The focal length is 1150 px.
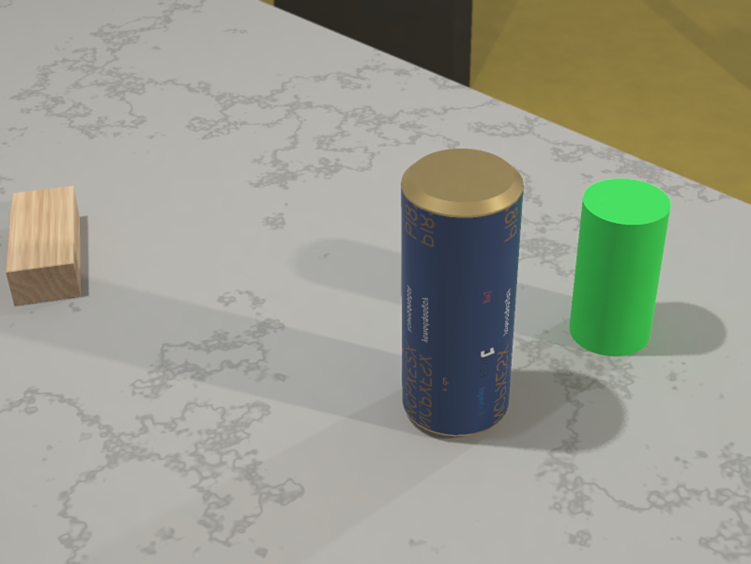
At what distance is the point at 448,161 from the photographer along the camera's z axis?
1.658 ft

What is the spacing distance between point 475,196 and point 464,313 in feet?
0.184

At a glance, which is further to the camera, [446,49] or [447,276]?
[446,49]

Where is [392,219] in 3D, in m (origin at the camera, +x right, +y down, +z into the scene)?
(0.011, -0.039, 0.713)

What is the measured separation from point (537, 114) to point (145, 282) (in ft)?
6.350

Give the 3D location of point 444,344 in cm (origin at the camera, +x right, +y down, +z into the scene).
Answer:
(3.1, 2.8, 51.9)

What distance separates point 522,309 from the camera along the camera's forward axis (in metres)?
0.637

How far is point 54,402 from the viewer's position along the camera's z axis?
582 millimetres

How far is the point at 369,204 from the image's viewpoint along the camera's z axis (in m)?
0.727

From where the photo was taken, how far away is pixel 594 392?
581 mm

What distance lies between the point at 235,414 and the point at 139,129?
31.1 centimetres

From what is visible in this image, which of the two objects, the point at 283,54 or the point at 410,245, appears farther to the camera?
the point at 283,54

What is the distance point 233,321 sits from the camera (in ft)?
2.077

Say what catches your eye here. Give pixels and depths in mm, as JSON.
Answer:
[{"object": "can", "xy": [459, 289], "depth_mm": 499}, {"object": "block", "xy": [44, 246], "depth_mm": 653}]

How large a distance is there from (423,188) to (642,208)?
0.447ft

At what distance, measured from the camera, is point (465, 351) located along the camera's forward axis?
0.520m

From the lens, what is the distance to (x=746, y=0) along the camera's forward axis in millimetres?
2979

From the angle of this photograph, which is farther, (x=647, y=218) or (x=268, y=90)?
(x=268, y=90)
